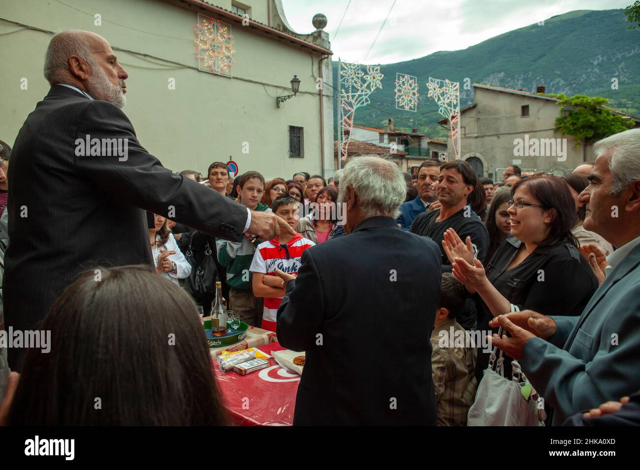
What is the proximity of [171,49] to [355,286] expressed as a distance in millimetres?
11478

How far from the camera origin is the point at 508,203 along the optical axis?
11.9 feet

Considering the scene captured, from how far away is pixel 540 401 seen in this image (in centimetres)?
186

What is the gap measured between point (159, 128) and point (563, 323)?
35.2ft

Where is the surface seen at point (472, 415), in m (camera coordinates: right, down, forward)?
(0.87, 1.03, 2.30)

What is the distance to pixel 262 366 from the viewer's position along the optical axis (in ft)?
8.57

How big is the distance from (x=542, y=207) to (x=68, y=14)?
10.5m

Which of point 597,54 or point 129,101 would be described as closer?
point 129,101

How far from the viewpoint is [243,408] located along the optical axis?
7.09 ft

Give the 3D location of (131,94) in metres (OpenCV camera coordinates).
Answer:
(-4.69, -3.51, 10.05)

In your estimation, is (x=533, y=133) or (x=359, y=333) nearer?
(x=359, y=333)

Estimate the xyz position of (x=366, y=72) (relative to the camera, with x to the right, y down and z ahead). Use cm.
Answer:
(163, -572, 1416)

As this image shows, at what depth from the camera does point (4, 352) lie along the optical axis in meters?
2.63

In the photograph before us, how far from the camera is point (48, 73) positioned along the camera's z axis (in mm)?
1842

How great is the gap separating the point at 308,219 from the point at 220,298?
84.4 inches

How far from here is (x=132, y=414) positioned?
0.76 metres

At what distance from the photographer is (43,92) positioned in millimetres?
8711

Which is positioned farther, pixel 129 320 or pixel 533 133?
pixel 533 133

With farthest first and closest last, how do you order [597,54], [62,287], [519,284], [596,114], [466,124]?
[597,54] → [466,124] → [596,114] → [519,284] → [62,287]

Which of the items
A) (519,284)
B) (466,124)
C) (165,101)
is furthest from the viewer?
(466,124)

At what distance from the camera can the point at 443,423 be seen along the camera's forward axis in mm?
2441

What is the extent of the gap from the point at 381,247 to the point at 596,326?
85 centimetres

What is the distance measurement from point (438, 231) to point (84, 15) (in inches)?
387
